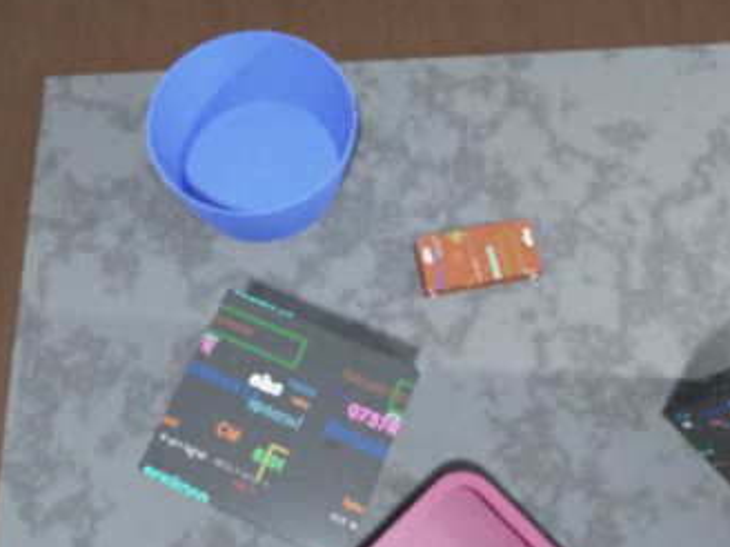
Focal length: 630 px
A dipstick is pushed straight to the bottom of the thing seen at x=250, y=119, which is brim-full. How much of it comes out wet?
6.8 cm.
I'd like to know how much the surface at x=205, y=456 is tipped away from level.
0°.
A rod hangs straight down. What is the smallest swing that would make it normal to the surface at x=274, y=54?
82°.
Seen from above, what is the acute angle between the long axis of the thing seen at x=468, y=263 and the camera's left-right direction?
12°.
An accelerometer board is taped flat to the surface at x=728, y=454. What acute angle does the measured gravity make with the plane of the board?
0°.
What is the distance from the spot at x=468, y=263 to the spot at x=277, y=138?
19.0 cm.
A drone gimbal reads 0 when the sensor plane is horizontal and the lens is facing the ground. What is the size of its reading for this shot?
21°.
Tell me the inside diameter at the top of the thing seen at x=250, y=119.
14.9 cm.
